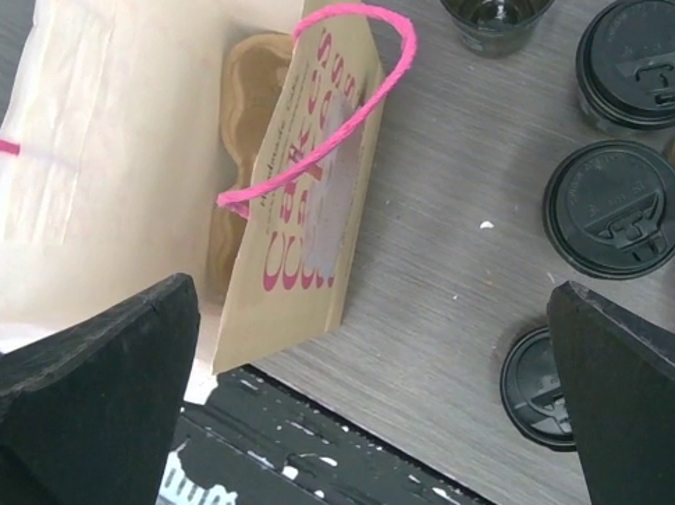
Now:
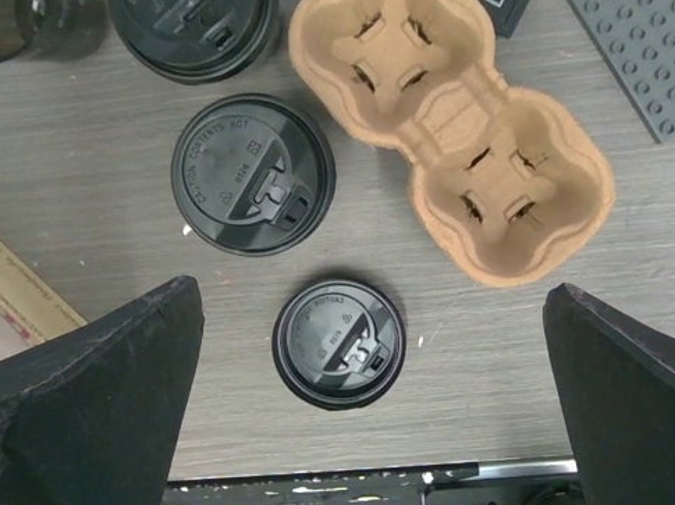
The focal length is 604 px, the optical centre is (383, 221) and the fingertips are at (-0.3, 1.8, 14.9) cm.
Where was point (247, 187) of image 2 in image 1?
[614, 215]
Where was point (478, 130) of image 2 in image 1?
out of view
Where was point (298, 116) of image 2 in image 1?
out of view
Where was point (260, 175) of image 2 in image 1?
[628, 212]
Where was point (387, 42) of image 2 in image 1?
out of view
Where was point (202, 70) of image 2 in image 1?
[629, 113]
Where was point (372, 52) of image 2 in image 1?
out of view
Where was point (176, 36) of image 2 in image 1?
[625, 79]
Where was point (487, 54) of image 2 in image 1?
out of view
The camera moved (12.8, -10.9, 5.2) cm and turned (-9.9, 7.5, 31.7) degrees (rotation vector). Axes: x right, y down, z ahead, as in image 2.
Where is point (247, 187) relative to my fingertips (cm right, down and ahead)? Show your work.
In image 1: (614, 215)
Lens distortion: small
Corrected for the turn = (614, 215) rotated by (9.9, -7.5, -31.7) degrees = (472, 17)
Shift in x = 472 - 247 = 225 px
Pixels from centre = 472 - 383 = 89 px
Depth = (focal length * move right - pixels from centre * move ahead) / shift = (604 * 12.8 - 89 * 5.2) / 225 = (7731.2 - 462.8) / 225 = 7268.4 / 225 = 32.3 cm
Right of the camera = (x - centre x) * depth / focal length = (247 - 383) * 32.3 / 604 = -7.3 cm
Down from the camera = (y - centre y) * depth / focal length = (187 - 221) * 32.3 / 604 = -1.8 cm
Offset = (right, down, depth) - fingertips = (-7.3, -1.8, 32.3) - (-0.3, 1.8, 14.9) = (-7.0, -3.6, 17.4) cm
Is that point where the fingertips would close? no
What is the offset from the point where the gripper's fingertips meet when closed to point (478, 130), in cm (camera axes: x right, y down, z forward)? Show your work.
In image 1: out of view, so can't triangulate
Depth ~ 35.1 cm
Right of the camera = (x - centre x) * depth / focal length = (478 - 383) * 35.1 / 604 = 5.5 cm
Down from the camera = (y - centre y) * depth / focal length = (130 - 221) * 35.1 / 604 = -5.3 cm
Offset = (right, down, depth) - fingertips = (5.5, -5.3, 35.1) - (-0.3, 1.8, 14.9) = (5.8, -7.1, 20.2) cm
Is that point where the fingertips would close? no
